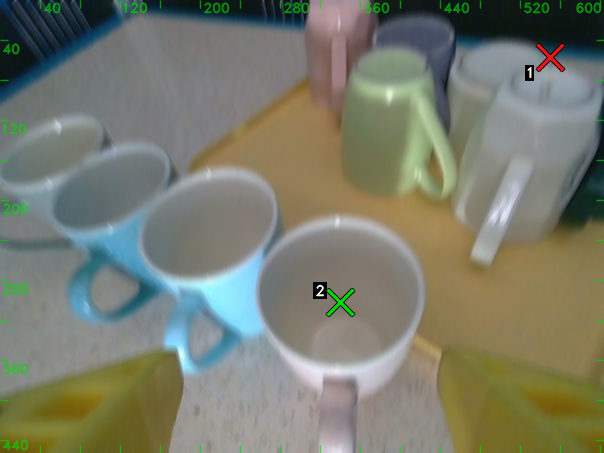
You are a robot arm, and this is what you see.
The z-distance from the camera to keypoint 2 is 10.3 in.
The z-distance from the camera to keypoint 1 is 18.0 in.
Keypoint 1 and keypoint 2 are 17.1 in apart.
